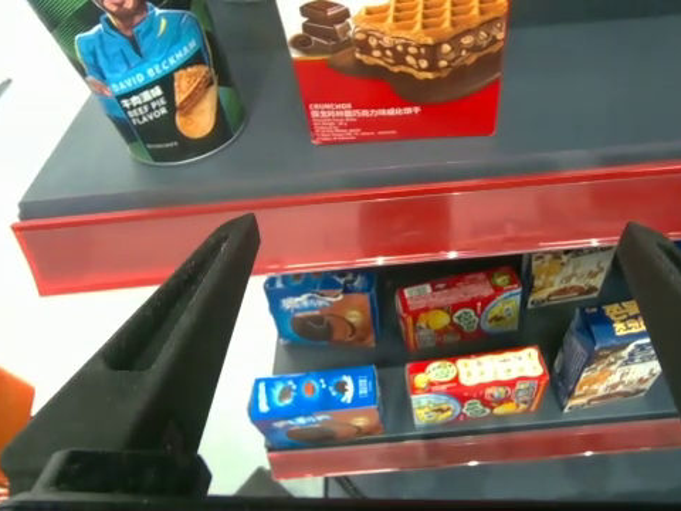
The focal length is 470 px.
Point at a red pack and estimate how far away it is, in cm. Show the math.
Location: (460, 307)
Opposite edges: (400, 320), (520, 296)
Span in pixels = √((520 - 400)² + (320 - 296)²) = 122 px
True span ≈ 14.8 cm
Depth = focal length · true span / span in pixels = 470 · 14.8 / 122 = 57.0 cm
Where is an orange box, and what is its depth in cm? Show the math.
Location: (488, 383)
Opposite edges: (410, 395), (548, 377)
Span in pixels = √((548 - 410)² + (395 - 377)²) = 139 px
True span ≈ 14.3 cm
Depth = focal length · true span / span in pixels = 470 · 14.3 / 139 = 48.4 cm
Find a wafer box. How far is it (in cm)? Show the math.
Location: (396, 58)
Opposite edges: (297, 71), (501, 71)
Span in pixels = 501 - 297 = 204 px
True span ≈ 9.4 cm
Depth = focal length · true span / span in pixels = 470 · 9.4 / 204 = 21.7 cm
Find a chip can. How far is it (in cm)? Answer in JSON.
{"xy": [141, 47], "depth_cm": 20.1}
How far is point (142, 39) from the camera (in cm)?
19.9
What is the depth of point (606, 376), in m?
0.475
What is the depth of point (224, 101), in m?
0.243
